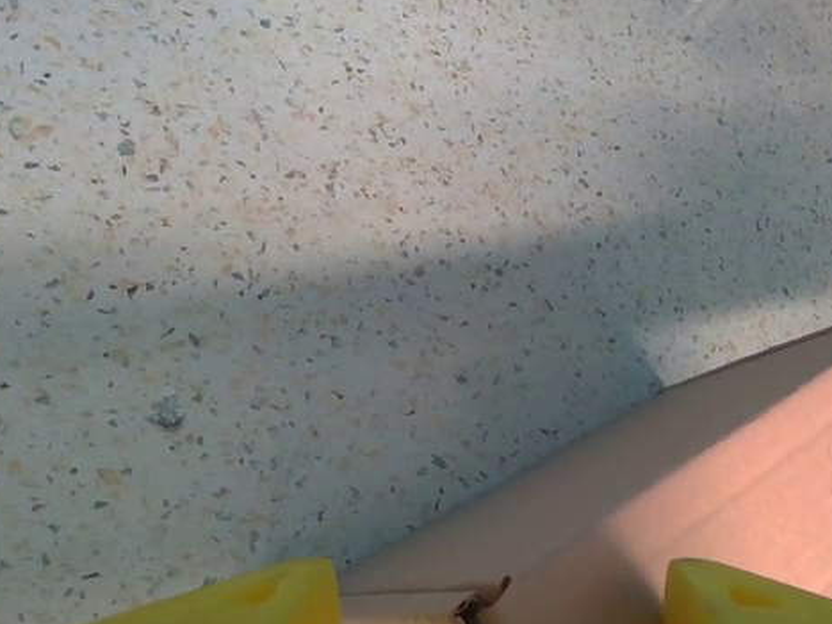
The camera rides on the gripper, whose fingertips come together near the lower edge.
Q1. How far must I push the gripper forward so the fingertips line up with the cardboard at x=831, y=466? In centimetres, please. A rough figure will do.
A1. 4

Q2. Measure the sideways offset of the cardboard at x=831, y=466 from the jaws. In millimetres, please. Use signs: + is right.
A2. 61

